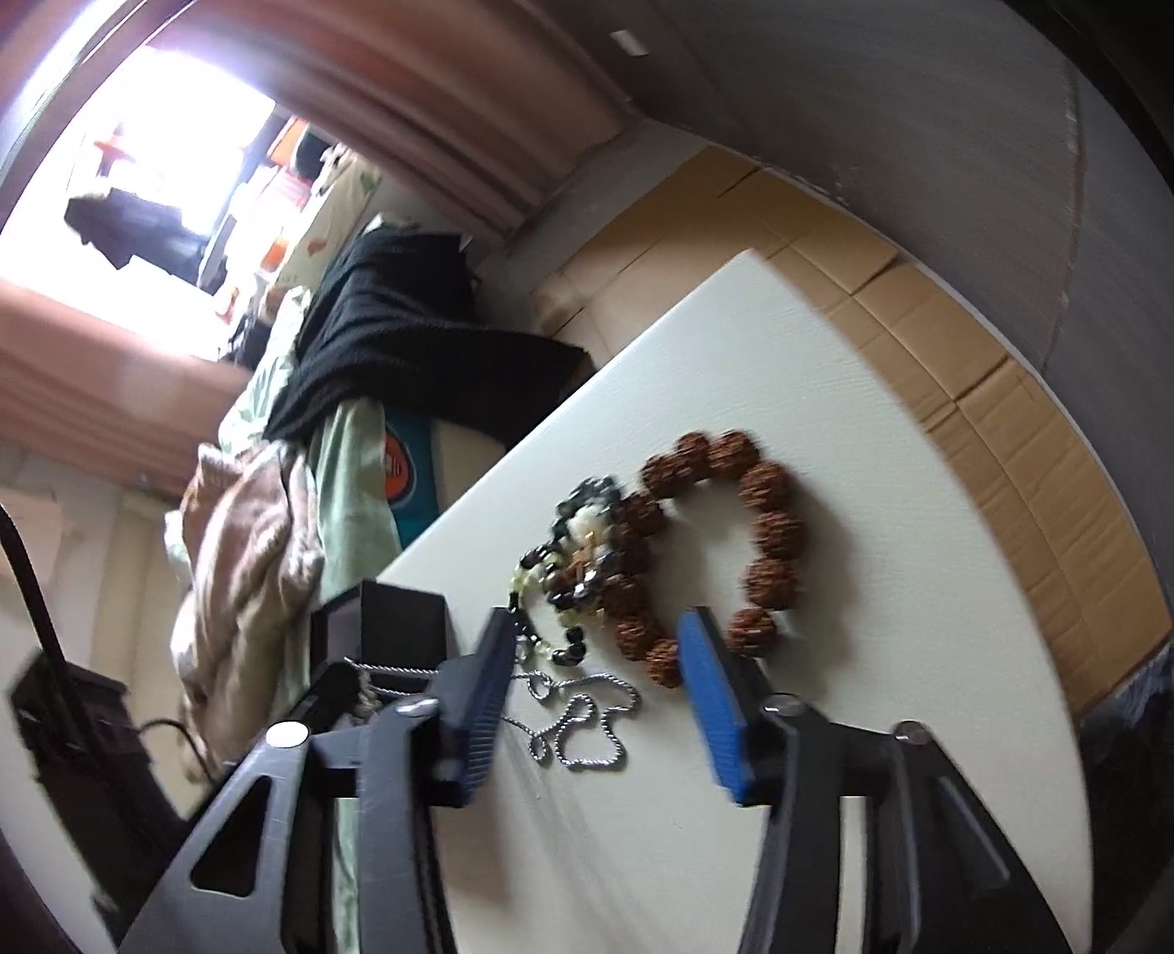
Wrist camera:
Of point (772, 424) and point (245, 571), point (772, 424) is lower.
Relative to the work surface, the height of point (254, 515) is 8.6 centimeters.
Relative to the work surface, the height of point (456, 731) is 10.7 centimeters.
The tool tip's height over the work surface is 5.1 centimeters.
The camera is 15.5 centimeters above the work surface.
